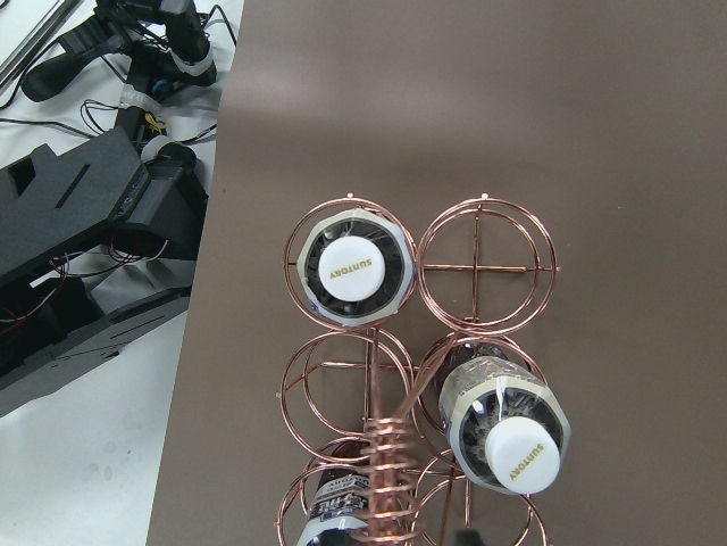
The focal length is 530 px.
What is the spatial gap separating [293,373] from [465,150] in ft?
0.79

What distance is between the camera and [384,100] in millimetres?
452

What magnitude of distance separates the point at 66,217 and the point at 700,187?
20.40 inches

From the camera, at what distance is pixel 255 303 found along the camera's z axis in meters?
0.47

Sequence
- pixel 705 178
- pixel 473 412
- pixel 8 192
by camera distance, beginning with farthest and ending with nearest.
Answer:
pixel 8 192 → pixel 705 178 → pixel 473 412

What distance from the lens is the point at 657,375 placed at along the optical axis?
42.3 cm

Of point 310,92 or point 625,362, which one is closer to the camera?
point 625,362

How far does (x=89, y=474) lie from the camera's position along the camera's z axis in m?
0.60

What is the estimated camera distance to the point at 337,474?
367 millimetres

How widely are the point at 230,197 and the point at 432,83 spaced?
0.20m

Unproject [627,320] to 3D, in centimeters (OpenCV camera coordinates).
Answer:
(21.3, 3.6, 42.6)

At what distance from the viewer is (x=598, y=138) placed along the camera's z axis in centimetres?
42.9

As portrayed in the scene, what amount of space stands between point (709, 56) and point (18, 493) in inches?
32.64

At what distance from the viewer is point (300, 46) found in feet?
1.51

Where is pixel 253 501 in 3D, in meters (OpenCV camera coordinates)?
(-0.098, 0.200, 0.470)

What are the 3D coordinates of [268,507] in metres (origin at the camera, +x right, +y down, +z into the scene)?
(-0.084, 0.205, 0.468)

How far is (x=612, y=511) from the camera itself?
42.8 centimetres

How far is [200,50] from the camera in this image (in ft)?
1.70

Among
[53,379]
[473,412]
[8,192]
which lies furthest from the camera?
[53,379]

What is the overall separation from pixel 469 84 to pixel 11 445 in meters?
0.64

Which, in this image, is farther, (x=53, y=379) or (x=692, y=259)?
(x=53, y=379)

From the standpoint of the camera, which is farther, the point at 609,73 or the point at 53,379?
the point at 53,379

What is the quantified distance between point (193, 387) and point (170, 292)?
0.09 m
